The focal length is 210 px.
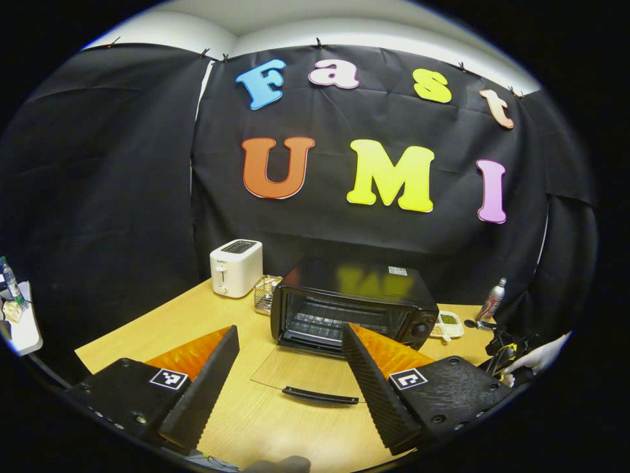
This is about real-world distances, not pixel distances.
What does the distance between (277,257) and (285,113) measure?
0.699m

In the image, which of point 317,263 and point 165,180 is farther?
point 165,180

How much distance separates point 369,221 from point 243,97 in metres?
0.860

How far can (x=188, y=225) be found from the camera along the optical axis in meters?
0.802

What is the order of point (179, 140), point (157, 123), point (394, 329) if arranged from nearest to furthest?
1. point (394, 329)
2. point (157, 123)
3. point (179, 140)

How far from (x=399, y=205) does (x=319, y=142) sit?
1.350ft

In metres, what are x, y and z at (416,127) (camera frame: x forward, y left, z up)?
(0.671, -0.422, 0.500)

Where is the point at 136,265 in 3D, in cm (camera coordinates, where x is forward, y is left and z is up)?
(60.3, 70.2, -12.5)

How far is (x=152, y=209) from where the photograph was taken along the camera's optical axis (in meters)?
0.641

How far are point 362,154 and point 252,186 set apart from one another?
0.464 metres

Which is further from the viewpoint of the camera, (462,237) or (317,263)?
(462,237)

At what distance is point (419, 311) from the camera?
0.319 m

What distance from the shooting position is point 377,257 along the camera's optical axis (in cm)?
76.4

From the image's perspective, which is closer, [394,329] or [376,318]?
[394,329]

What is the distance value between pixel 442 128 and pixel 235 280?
101.3cm

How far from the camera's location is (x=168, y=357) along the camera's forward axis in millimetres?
75

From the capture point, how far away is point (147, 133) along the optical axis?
1.758ft

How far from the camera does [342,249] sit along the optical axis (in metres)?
0.790

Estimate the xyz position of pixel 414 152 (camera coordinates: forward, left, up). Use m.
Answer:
(0.696, -0.395, 0.370)

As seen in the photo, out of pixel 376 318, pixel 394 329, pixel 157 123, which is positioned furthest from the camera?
pixel 157 123

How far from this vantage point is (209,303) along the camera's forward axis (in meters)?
0.531

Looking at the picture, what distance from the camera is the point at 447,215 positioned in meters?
0.682

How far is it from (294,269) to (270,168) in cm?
54.1
